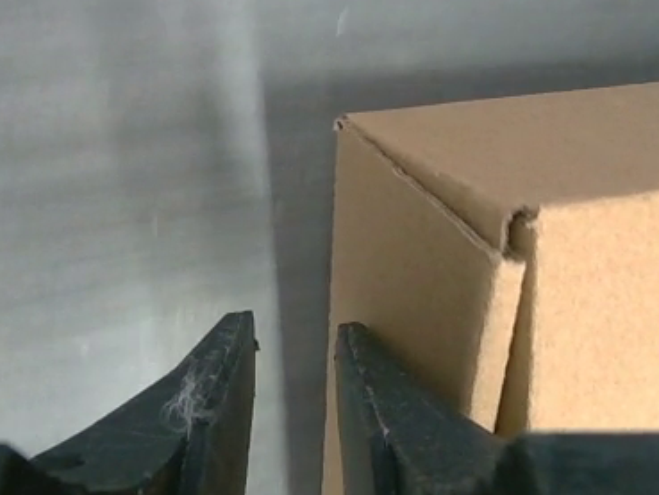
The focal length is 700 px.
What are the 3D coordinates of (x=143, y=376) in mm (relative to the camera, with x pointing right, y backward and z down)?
(-55, -206, 38)

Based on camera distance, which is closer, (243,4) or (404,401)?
(404,401)

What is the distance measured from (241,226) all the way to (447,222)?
0.293ft

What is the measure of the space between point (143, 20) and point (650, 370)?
14.4 cm

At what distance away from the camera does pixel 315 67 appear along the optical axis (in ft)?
0.65

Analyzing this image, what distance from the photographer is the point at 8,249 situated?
184 mm

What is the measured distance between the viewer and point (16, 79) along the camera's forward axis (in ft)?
0.57

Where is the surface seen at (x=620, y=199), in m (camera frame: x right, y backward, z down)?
(0.050, -0.121, -0.008)

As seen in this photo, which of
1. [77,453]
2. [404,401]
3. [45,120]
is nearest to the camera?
[77,453]

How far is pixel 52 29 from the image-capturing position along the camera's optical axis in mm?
173

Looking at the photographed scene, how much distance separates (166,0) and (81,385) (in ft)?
0.36

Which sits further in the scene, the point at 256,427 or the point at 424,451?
the point at 256,427

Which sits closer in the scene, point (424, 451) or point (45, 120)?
point (424, 451)

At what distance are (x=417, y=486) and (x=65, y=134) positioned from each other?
0.494 ft

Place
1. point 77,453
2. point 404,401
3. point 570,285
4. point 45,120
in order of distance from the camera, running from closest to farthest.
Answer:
1. point 77,453
2. point 404,401
3. point 570,285
4. point 45,120

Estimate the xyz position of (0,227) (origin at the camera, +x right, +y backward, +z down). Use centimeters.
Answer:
(-8.8, -18.2, -0.5)

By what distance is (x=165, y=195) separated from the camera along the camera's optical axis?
0.635 ft

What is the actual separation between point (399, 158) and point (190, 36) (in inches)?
3.06

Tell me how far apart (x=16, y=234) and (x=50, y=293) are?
0.02m

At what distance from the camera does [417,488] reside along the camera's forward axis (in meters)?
0.06

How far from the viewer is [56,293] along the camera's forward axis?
192mm

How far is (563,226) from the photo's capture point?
0.12m

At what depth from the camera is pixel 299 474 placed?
23.2cm
